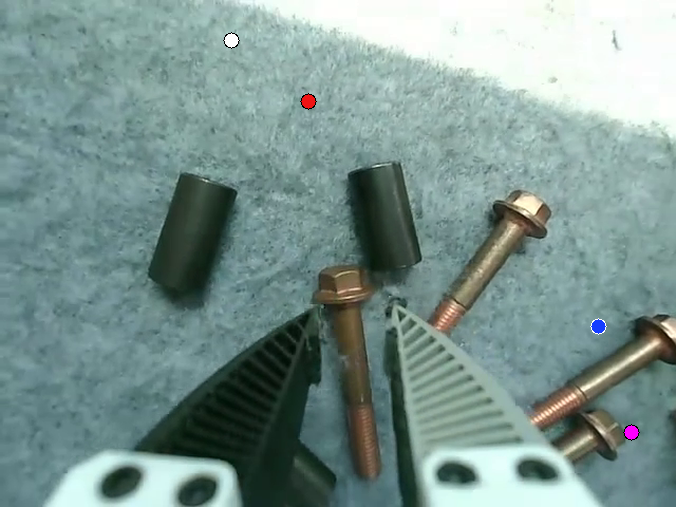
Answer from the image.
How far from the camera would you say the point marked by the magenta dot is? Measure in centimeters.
It's 18.7 cm away.
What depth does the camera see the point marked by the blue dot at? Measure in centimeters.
18.4 cm or so.
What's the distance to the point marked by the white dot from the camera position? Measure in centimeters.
The camera is 15.8 cm from the point marked by the white dot.
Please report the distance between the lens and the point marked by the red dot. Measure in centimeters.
Roughly 16.3 cm from the viewpoint.
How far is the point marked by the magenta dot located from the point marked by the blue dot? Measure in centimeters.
Best guess: 4.5 cm.
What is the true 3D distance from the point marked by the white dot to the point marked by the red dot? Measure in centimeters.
approx 3.2 cm
